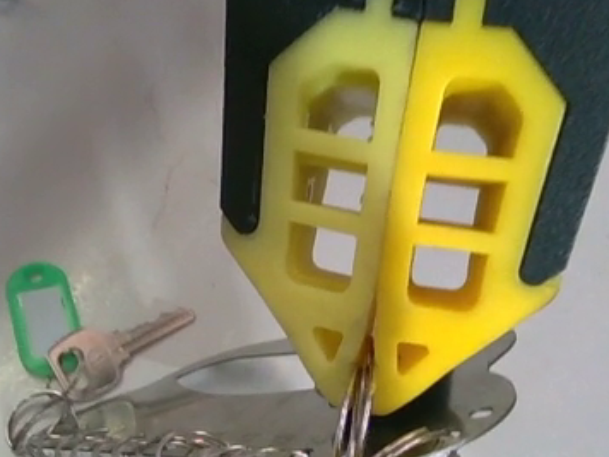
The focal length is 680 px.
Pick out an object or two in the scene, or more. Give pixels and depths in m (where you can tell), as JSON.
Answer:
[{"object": "keyring", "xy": [238, 409]}, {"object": "green tag", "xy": [41, 314], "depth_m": 0.238}]

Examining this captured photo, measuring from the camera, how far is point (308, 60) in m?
0.093

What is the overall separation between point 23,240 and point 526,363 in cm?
19.7

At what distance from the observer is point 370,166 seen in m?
0.095

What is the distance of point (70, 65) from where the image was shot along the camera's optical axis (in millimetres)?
333

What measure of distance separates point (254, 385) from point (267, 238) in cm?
13.7

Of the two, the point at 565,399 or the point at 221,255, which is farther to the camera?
the point at 221,255

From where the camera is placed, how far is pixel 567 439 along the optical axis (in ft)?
0.756

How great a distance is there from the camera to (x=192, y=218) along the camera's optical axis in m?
0.276

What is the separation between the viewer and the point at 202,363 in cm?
23.3

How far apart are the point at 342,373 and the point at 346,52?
50 mm

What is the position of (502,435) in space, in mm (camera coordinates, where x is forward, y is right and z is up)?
(228, 67, -70)

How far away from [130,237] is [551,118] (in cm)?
20.5

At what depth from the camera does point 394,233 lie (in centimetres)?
9.7

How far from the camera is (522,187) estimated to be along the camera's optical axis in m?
0.092

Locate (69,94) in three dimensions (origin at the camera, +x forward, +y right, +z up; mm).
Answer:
(318, -112, 63)

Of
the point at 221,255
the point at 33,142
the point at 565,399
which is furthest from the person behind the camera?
the point at 33,142

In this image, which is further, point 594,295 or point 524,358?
point 594,295
